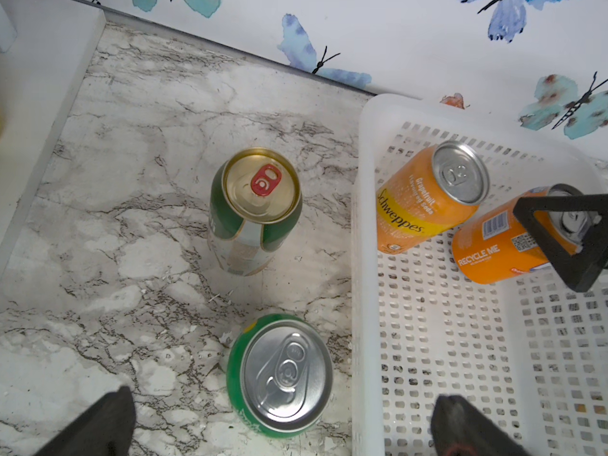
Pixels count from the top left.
Between the bright green can @ [280, 377] and pixel [73, 441], which is further from where the shot was taken? Answer in a sentence. -> As for pixel [73, 441] and the bright green can @ [280, 377], the farther away is the bright green can @ [280, 377].
Between the gold-topped green-and-white can @ [255, 211] and pixel [543, 395], which is further from where the shot was taken? Answer in a sentence. -> As for pixel [543, 395] and the gold-topped green-and-white can @ [255, 211], the farther away is pixel [543, 395].
Between pixel [135, 168] and the white basket @ [366, 281], which is further from where the shot was taken? Answer in a sentence. -> As for the white basket @ [366, 281] and pixel [135, 168], the farther away is pixel [135, 168].
Between pixel [144, 378] and pixel [180, 76], which is further from where the shot was taken? Answer in a sentence. -> As for pixel [180, 76] and pixel [144, 378], the farther away is pixel [180, 76].
How far does the camera sit from pixel [187, 118]? In cm, please. A rough figure will do. Answer in a sentence. -> Judging by eye, pixel [187, 118] is 34 cm from the camera.
